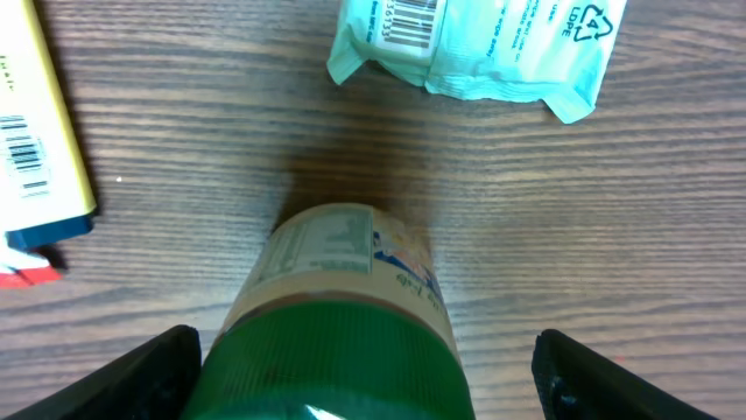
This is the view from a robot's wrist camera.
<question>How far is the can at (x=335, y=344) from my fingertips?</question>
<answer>26 mm</answer>
